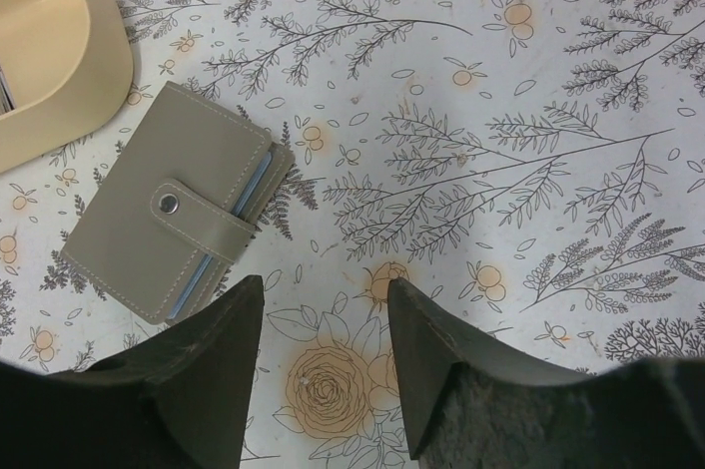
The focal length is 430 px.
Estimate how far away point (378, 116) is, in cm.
21.4
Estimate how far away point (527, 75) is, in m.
0.205
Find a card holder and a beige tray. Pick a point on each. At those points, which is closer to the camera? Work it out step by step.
Card holder: pixel (159, 222), depth ≈ 20.2 cm
Beige tray: pixel (53, 32), depth ≈ 25.2 cm
Depths: 20.2 < 25.2
Closer: card holder
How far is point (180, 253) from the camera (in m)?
0.199
